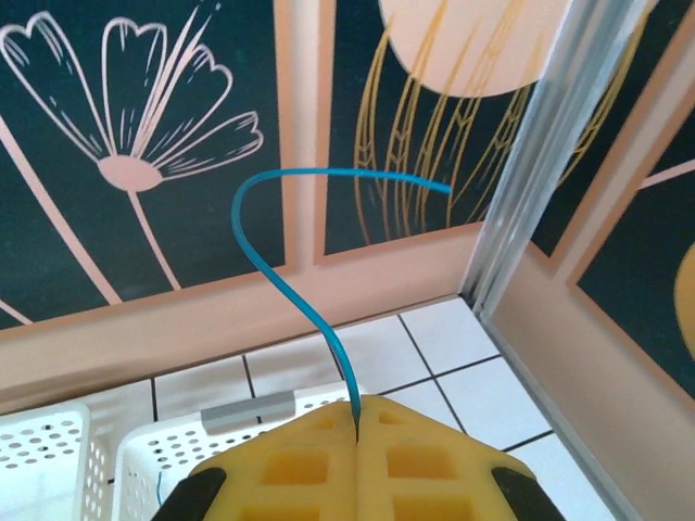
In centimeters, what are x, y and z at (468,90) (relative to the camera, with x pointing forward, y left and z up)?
(38.2, -10.9, 15.6)

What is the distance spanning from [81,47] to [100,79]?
20 millimetres

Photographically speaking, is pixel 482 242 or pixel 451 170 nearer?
pixel 451 170

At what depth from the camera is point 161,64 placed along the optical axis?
0.903 feet

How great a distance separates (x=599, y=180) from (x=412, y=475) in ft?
1.409

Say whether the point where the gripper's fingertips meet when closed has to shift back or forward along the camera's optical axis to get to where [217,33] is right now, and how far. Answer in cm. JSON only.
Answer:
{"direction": "forward", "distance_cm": 18.2}

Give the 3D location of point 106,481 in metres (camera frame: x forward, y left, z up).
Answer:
(0.375, 0.212, -0.191)

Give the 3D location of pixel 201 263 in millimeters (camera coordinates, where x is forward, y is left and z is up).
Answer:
(402, 137, 2)

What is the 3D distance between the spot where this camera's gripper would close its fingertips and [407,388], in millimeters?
408

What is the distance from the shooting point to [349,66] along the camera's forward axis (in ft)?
1.064

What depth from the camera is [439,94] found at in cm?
37.2

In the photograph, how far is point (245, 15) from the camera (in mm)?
274

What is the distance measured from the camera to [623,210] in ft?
1.301

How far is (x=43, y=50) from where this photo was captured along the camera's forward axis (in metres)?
0.247

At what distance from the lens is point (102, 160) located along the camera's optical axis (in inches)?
11.93

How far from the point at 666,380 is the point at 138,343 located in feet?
1.688

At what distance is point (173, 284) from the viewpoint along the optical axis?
1.334 feet

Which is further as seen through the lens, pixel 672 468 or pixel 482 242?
pixel 482 242

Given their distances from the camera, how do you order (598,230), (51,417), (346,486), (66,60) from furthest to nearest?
(598,230) → (51,417) → (66,60) → (346,486)

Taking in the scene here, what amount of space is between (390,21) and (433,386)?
1.206 ft

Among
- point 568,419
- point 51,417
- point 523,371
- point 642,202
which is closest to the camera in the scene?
point 51,417

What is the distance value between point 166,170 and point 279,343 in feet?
0.856

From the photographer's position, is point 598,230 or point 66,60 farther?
point 598,230

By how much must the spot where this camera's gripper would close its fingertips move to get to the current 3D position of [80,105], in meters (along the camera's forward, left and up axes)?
(0.181, 0.174, 0.137)

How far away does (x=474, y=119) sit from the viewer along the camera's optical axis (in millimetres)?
407

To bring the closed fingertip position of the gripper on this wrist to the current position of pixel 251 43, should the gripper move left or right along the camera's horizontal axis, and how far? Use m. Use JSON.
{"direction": "left", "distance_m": 0.067}

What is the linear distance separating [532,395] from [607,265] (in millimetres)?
172
